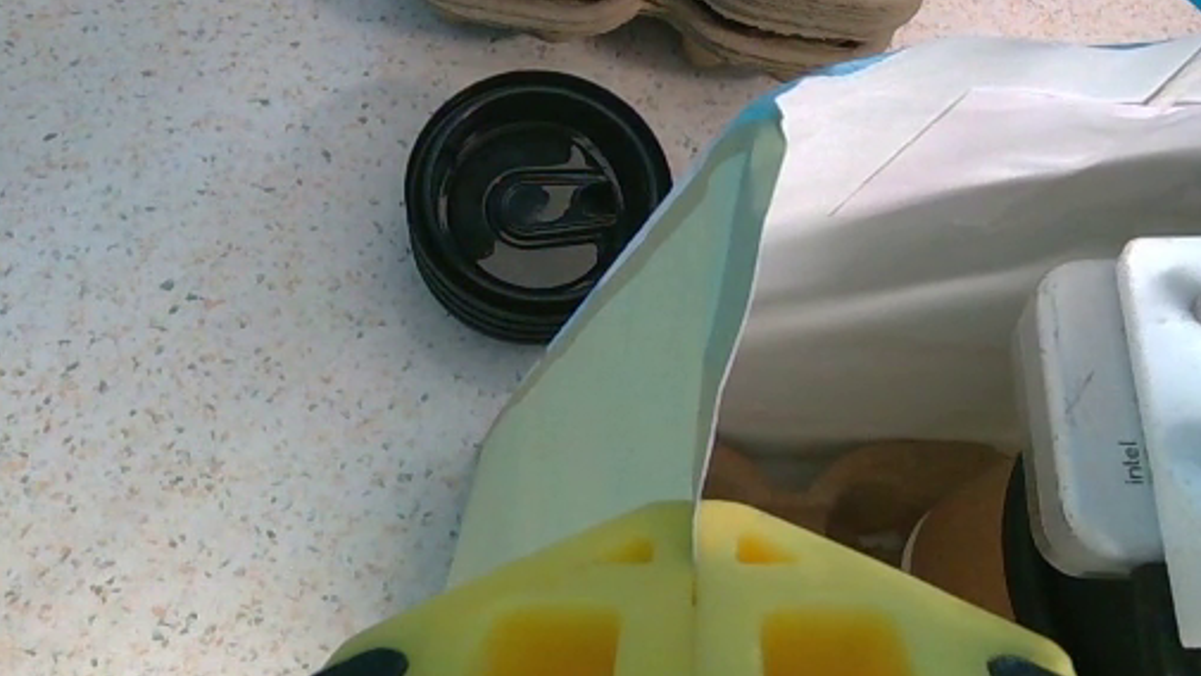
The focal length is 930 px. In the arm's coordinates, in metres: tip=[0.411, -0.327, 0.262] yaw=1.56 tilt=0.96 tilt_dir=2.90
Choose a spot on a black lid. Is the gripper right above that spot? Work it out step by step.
Black lid: pixel (536, 172)
Spot straight below the gripper: (464, 624)
Offset right in the picture ~ 0.004 m
Offset up in the picture ~ 0.147 m
Picture right, in the arm's axes = (cos(yaw), sin(yaw)) = (cos(1.56), sin(1.56)) = (0.011, 1.000)
Picture up, in the arm's axes = (-sin(yaw), cos(yaw)) = (-1.000, 0.011)
Move = offset right * picture right + offset up * picture up = 0.004 * (0.011, 1.000) + 0.147 * (-1.000, 0.011) = (-0.147, 0.006) m
Goal = tip + move = (0.411, -0.327) + (-0.147, 0.006) = (0.264, -0.321) m
Length of the move = sqrt((-0.147)**2 + 0.006**2) = 0.147 m
Lined up (within 0.02 m)? 0.147 >= 0.02, so no
